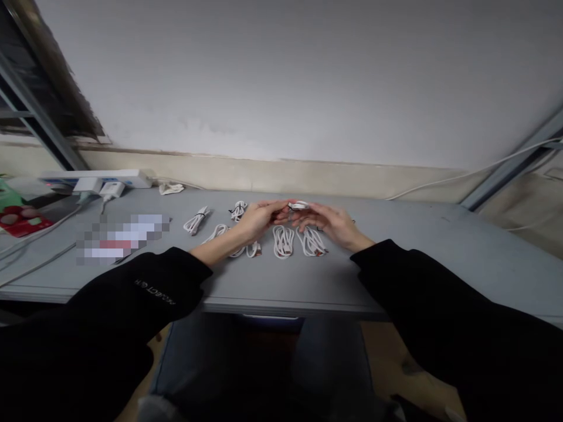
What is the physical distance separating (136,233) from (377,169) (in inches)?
23.93

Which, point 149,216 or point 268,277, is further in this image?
point 149,216

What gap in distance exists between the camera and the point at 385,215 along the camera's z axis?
0.480 m

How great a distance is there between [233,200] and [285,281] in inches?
12.78

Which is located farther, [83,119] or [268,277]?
[83,119]

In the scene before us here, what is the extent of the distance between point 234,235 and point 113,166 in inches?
20.66

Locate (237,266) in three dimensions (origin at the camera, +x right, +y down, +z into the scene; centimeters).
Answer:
(-7.2, 11.8, 29.4)

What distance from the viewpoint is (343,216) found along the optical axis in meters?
0.287

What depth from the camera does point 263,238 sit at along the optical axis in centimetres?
36.4

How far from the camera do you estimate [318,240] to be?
14.01 inches

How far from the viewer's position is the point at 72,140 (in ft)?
1.481

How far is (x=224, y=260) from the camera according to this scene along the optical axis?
0.984 ft

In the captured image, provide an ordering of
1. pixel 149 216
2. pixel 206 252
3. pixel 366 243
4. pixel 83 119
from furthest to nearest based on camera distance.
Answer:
pixel 83 119 > pixel 149 216 > pixel 366 243 > pixel 206 252

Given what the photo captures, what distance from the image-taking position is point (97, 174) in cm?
44.2

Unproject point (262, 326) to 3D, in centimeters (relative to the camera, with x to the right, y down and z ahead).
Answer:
(-4.8, 38.1, 45.6)

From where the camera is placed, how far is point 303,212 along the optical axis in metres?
0.315

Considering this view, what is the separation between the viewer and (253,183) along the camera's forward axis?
21.16 inches

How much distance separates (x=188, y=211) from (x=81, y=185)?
27.9cm

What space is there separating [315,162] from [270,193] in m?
0.169

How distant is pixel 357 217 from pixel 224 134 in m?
0.422

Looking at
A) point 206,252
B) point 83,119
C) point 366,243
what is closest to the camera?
point 206,252

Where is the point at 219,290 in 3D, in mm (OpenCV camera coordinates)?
(-87, 146, 252)
